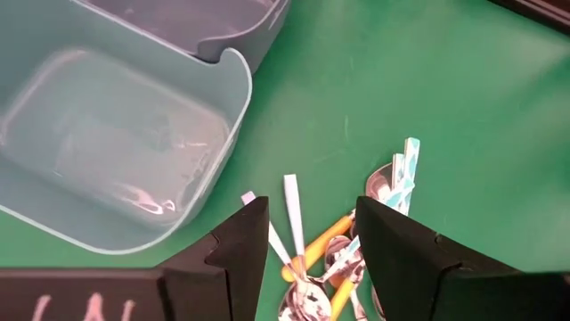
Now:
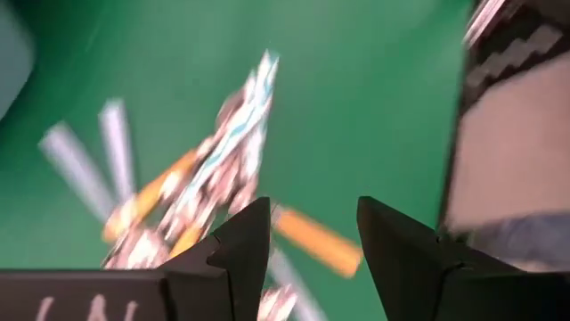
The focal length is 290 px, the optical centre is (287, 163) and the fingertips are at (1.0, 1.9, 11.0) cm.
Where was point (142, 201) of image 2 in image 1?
[309, 255]
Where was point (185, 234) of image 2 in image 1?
[344, 285]
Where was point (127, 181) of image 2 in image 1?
[300, 239]
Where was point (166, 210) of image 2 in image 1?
[329, 264]
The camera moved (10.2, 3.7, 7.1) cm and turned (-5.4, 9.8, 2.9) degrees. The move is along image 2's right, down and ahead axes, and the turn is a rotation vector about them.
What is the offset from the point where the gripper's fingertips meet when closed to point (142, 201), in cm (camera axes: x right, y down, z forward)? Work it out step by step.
Match in image 1: (309, 255)
Lens distortion: small
Corrected for the turn = (309, 255) rotated by (5.4, -9.8, -2.9) degrees = (263, 226)
Shift in x = 263 − 142 = 121 px
Pixels from centre = 263 − 287 = -24 px
Depth = (focal length × move right − pixels from centre × move ahead) ÷ shift = (290 × 10.2 − (-24) × 7.1) ÷ 121 = (2958 − (-170.4)) ÷ 121 = 3128.4 ÷ 121 = 25.9 cm
Right of the camera ≈ -13.1 cm
Down from the camera ≈ 3.4 cm
Offset = (right, down, depth) − fingertips = (-13.1, 3.4, 25.9) − (1.0, 1.9, 11.0) = (-14.1, 1.5, 14.9) cm
Would the fingertips close on that exact spot? no
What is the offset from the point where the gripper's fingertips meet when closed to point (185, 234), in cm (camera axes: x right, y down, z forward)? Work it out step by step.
Match in image 1: (344, 285)
Lens distortion: small
Corrected for the turn = (344, 285) rotated by (5.4, -9.8, -2.9) degrees = (298, 250)
Shift in x = 298 − 185 = 113 px
Pixels from centre = 298 − 287 = 11 px
Depth = (focal length × move right − pixels from centre × move ahead) ÷ shift = (290 × 10.2 − 11 × 7.1) ÷ 113 = (2958 − 78.1) ÷ 113 = 2879.9 ÷ 113 = 25.5 cm
Right of the camera = (x − centre x) × depth ÷ focal length = (185 − 287) × 25.5 ÷ 290 = -9.0 cm
Down from the camera = (y − centre y) × depth ÷ focal length = (234 − 163) × 25.5 ÷ 290 = 6.2 cm
Offset = (right, down, depth) − fingertips = (-9.0, 6.2, 25.5) − (1.0, 1.9, 11.0) = (-10.0, 4.3, 14.5) cm
Would the fingertips close on that exact spot? no
